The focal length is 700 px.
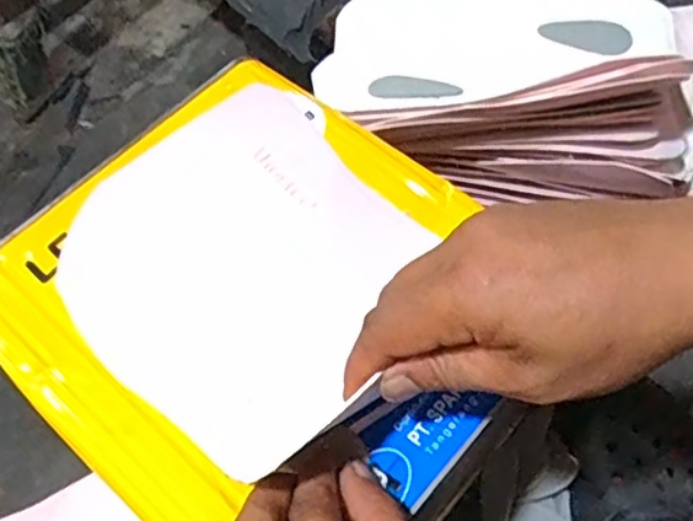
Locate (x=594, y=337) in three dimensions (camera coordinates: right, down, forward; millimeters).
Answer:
(80, 25, 226)

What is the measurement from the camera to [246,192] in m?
0.394

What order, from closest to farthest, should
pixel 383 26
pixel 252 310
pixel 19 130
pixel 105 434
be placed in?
pixel 105 434, pixel 252 310, pixel 383 26, pixel 19 130

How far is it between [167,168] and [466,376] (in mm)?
226

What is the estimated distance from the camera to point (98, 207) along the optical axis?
38.9cm

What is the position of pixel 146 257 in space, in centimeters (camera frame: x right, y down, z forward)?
(-10.8, -0.2, 37.9)

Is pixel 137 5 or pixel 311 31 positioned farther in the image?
pixel 137 5

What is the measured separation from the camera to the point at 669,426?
0.501 m

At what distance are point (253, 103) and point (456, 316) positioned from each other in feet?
0.757

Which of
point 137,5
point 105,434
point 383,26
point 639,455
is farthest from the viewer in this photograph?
point 137,5

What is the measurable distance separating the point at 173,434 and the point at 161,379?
1.21 inches

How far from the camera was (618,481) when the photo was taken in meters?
0.467

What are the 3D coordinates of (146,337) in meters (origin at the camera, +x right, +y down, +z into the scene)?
(-0.102, 0.039, 0.358)

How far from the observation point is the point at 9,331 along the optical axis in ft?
1.172

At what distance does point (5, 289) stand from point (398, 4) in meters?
0.395

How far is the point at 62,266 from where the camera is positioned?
0.373 metres

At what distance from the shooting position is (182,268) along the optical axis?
37.6cm

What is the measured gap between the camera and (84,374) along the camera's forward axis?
0.346 metres

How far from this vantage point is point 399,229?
38.3cm

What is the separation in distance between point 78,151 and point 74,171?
1.01 inches

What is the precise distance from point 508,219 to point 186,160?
0.220m

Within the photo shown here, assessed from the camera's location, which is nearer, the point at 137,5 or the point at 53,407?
the point at 53,407

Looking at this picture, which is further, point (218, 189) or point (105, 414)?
point (218, 189)
